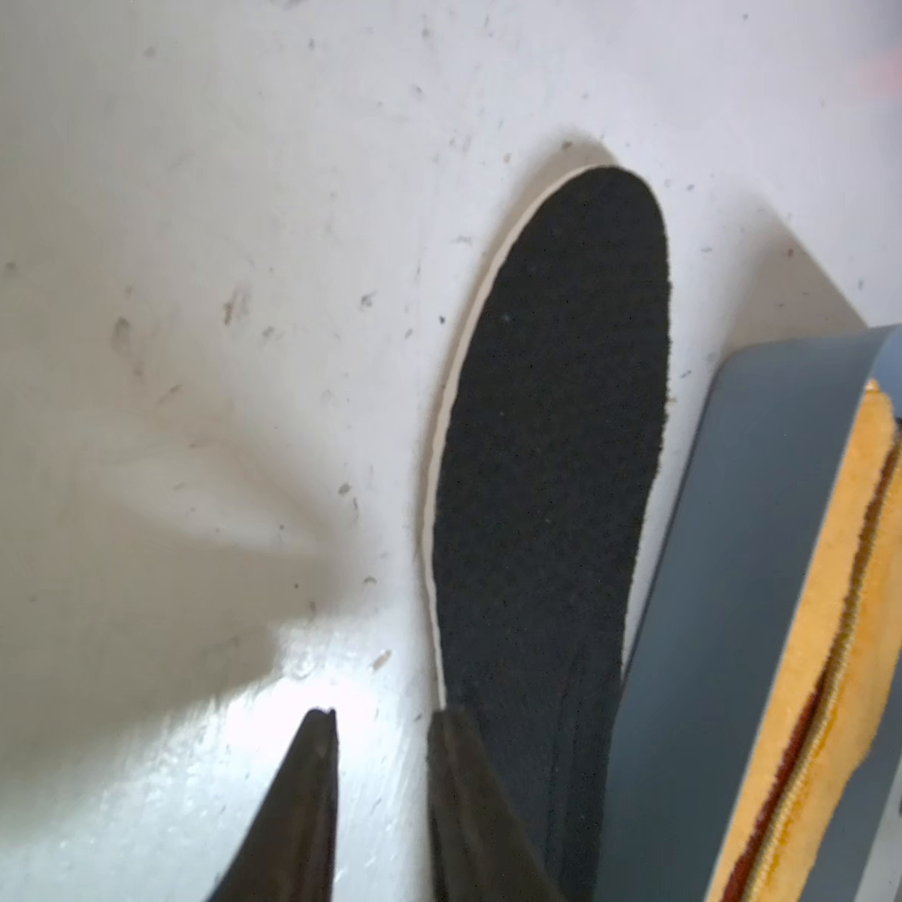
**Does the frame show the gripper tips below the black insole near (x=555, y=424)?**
yes

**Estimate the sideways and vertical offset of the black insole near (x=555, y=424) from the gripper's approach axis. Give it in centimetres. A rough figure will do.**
4 cm right, then 3 cm up

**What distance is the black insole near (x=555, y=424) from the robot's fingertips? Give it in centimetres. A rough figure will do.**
8 cm

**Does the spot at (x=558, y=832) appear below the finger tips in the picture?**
yes

